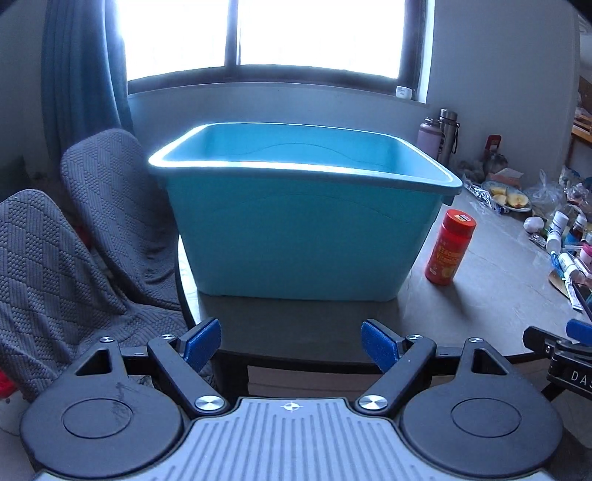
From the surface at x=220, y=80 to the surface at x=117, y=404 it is 1141 mm.
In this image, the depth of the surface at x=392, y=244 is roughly 278 mm.
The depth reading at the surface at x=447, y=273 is 360 mm.
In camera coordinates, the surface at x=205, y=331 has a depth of 115 mm.
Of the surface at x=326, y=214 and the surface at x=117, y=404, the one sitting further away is the surface at x=326, y=214.
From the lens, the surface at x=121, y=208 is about 738 mm away.
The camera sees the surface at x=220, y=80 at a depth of 901 mm.
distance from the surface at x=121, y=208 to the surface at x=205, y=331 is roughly 814 mm
